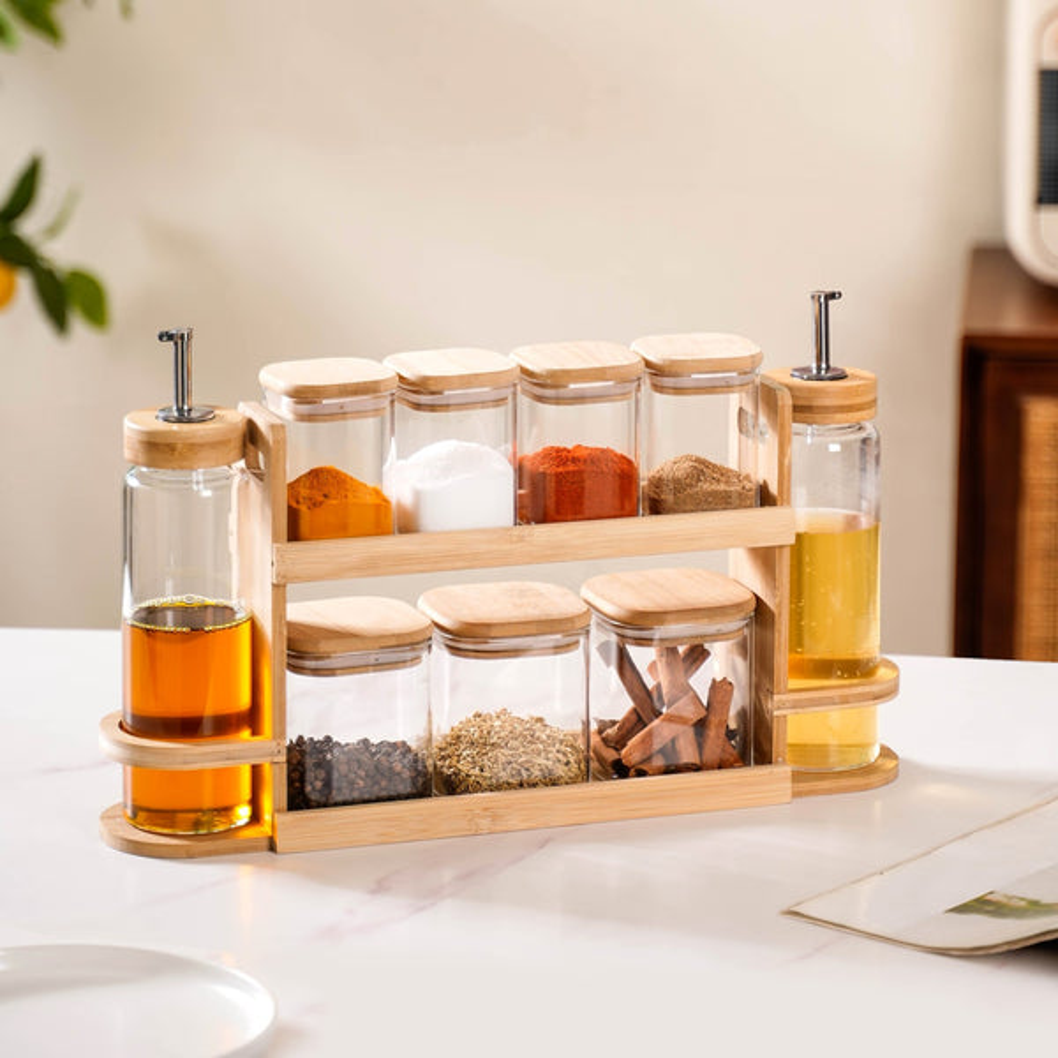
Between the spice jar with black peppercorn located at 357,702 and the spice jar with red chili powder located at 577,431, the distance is 0.18 metres.
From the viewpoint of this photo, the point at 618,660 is 1.35 metres away.
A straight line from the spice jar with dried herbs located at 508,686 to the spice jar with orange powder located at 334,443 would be 0.15 metres long.
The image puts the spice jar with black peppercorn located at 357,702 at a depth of 1.30 metres.
